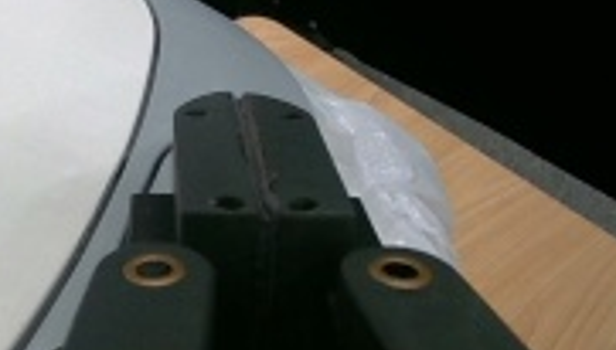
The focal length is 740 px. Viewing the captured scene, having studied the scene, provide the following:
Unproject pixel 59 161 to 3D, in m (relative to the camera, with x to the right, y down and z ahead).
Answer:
(-0.039, -0.002, 0.111)

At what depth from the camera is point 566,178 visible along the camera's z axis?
1.47 metres

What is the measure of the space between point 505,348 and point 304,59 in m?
0.59

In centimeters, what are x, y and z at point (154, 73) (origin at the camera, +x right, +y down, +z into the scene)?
(-2.9, -1.9, 13.6)

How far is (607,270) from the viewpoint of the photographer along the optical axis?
535 millimetres

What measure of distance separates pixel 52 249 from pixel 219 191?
27 mm

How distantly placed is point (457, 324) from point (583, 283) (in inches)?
18.74

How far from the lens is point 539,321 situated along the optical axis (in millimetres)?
479

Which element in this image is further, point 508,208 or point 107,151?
point 508,208

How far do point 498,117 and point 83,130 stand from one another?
139.8 cm

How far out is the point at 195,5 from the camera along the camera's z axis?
170mm

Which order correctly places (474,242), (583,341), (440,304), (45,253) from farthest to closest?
(474,242)
(583,341)
(45,253)
(440,304)

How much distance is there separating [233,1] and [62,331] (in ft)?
5.50

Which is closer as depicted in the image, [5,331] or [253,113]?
[5,331]

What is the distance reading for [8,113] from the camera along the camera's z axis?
11.5 centimetres

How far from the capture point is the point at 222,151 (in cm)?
9.9

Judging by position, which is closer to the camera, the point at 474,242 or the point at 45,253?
the point at 45,253

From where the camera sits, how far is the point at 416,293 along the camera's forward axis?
0.251 feet

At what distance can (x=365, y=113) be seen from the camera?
157mm

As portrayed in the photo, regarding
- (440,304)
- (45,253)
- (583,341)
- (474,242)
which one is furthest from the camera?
(474,242)

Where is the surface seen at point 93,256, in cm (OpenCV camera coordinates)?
(-3.0, 1.1, 9.9)

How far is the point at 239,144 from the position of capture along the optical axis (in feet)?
0.33
